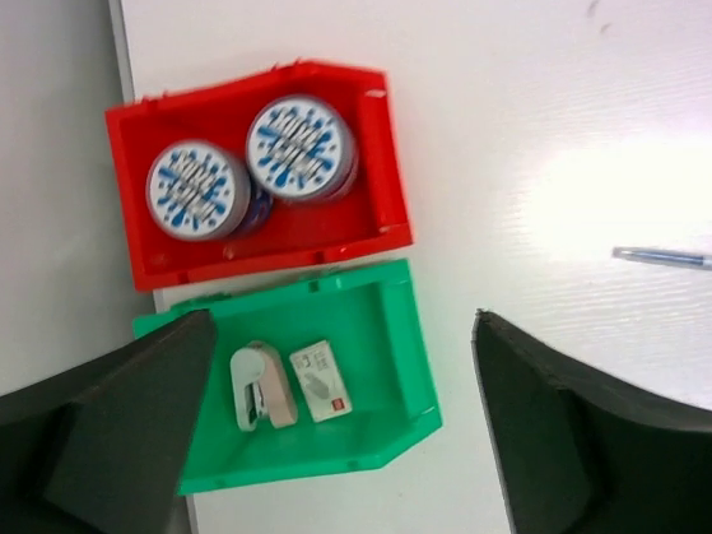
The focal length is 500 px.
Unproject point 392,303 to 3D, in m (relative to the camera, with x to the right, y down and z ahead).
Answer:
(0.024, 0.024, 0.327)

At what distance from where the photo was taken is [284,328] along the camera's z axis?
15.16 inches

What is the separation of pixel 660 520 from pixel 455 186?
315 mm

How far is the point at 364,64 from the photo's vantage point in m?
0.37

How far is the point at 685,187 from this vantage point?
0.34 meters

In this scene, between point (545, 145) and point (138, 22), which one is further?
point (138, 22)

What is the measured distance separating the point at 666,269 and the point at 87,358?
457 mm

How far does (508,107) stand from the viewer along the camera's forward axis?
0.35 metres

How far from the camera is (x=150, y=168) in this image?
318 mm

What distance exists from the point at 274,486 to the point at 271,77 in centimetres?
30.3

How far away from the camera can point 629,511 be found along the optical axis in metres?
0.06

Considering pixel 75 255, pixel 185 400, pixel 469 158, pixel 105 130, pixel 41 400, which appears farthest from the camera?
pixel 105 130

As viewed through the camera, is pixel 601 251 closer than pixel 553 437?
No

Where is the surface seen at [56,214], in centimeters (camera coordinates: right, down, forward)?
(-24.5, -4.3, 40.8)

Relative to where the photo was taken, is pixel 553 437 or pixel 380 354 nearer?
pixel 553 437

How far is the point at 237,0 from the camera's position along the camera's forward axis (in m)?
0.38

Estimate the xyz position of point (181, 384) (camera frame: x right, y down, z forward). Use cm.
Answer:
(-4.4, 3.0, 12.7)

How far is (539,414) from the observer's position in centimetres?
9.6

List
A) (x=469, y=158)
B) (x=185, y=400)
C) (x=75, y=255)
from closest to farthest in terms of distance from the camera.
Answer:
(x=185, y=400)
(x=469, y=158)
(x=75, y=255)

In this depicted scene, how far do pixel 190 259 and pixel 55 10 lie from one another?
0.879ft

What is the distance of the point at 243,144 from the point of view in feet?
1.19

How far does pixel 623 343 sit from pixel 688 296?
0.05m

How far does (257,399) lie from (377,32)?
284 mm
